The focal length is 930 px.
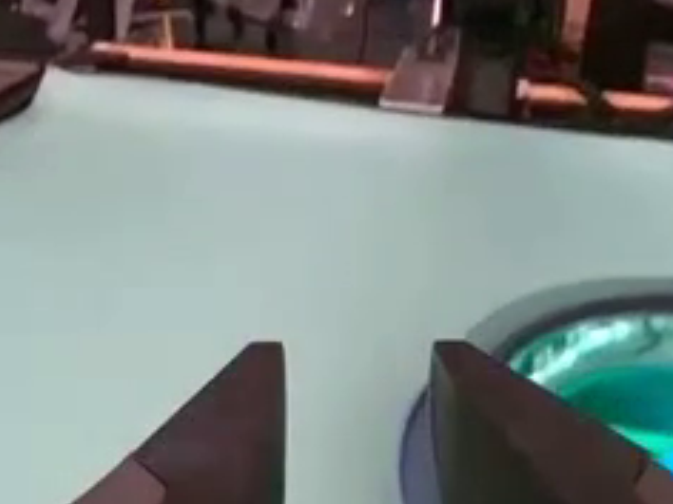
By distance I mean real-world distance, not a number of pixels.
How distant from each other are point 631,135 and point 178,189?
0.355 m

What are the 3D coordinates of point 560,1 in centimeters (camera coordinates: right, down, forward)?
(16.3, -18.4, 68.4)

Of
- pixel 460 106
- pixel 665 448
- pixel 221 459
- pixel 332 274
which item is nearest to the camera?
pixel 221 459

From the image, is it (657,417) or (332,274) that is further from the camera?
(332,274)

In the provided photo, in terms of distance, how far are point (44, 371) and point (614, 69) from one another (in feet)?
2.949

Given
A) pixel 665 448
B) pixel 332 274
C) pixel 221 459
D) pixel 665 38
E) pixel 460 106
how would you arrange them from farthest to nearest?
pixel 665 38, pixel 460 106, pixel 332 274, pixel 665 448, pixel 221 459

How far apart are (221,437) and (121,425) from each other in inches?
12.48

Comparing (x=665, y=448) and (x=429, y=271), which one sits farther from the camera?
(x=429, y=271)

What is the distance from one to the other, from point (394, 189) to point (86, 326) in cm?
24.0

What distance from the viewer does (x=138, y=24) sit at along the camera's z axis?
2791mm

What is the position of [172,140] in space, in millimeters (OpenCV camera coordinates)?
(-120, -81, 665)

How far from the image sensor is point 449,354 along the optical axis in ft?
0.344

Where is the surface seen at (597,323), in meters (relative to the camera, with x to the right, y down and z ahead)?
(0.109, 0.030, 0.402)

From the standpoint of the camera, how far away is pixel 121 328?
0.444 meters

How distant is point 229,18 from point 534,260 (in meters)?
3.147

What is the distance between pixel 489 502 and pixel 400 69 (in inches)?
28.81

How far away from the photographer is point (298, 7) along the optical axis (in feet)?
11.054

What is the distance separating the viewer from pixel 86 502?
2.60 inches

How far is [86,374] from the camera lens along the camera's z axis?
1.340 feet

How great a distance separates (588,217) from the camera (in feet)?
1.923

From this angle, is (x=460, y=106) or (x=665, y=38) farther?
(x=665, y=38)

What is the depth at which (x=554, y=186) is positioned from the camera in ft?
2.047

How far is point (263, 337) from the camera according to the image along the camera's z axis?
1.466ft
